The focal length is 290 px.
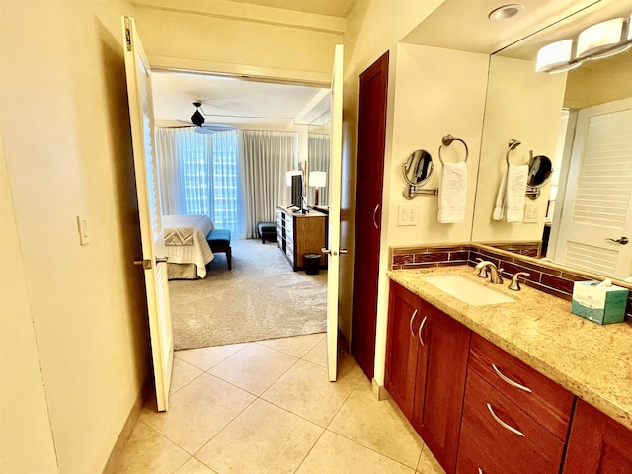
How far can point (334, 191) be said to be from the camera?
1802 millimetres

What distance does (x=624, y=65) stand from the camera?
1.16 metres

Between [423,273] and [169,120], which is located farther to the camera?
[169,120]

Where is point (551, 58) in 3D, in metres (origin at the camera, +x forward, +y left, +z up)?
(1.43, -1.16, 0.87)

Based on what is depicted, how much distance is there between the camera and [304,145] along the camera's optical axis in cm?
633

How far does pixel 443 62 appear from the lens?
1598mm

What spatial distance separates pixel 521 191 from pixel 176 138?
6.60m

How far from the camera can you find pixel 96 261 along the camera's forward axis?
131 cm

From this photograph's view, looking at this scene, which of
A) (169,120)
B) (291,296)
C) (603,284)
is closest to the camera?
(603,284)

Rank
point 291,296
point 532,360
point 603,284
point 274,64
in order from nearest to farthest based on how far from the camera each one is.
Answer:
1. point 532,360
2. point 603,284
3. point 274,64
4. point 291,296

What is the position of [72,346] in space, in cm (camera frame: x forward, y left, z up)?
(109, 91, -41)

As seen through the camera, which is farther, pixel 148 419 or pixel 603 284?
pixel 148 419

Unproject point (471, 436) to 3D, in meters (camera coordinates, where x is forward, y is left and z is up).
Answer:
(1.15, -0.61, -0.79)

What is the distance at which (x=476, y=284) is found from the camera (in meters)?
1.55

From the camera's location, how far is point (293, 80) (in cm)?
219

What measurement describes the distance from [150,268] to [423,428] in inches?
64.9

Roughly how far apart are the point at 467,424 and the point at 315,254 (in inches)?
132

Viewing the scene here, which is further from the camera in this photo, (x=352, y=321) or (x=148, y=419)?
(x=352, y=321)

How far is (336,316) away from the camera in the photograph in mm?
1933

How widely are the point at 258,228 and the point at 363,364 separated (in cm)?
502

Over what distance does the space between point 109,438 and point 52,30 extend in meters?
1.70

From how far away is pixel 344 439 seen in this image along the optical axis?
1570 millimetres

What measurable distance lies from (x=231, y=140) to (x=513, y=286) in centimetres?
643
